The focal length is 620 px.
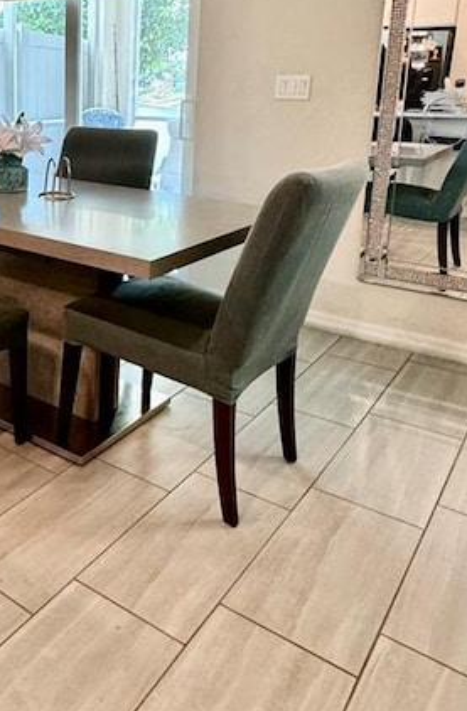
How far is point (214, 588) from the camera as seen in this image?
5.26ft

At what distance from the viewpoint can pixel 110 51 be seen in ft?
10.6

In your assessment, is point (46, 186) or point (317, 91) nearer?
point (46, 186)

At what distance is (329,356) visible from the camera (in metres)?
2.87

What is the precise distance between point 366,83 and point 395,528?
5.77 ft

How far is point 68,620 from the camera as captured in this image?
4.76 feet

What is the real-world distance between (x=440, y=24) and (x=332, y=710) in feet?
7.54

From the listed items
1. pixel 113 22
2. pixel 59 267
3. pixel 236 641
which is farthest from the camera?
pixel 113 22

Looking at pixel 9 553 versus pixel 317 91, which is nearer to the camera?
pixel 9 553

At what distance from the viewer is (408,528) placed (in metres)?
1.90

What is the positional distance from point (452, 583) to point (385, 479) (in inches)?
15.3

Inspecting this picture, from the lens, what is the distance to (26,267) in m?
2.05

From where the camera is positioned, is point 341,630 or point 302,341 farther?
point 302,341

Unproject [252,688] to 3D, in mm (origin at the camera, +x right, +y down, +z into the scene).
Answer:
(13, 609, 1400)

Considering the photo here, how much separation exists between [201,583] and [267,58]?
2.21m

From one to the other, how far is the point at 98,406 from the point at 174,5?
2129 mm

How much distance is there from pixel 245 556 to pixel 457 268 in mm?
1625

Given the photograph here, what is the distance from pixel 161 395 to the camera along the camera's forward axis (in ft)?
7.99

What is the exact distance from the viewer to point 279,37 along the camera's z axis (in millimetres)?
2684

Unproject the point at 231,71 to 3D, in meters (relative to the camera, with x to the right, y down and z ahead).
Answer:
(0.00, -1.37, 2.82)

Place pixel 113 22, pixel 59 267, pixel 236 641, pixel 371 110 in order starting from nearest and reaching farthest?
pixel 236 641, pixel 59 267, pixel 371 110, pixel 113 22

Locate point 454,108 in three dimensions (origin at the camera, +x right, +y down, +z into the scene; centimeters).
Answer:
(87, -101, 252)

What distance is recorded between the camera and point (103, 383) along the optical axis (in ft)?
6.79
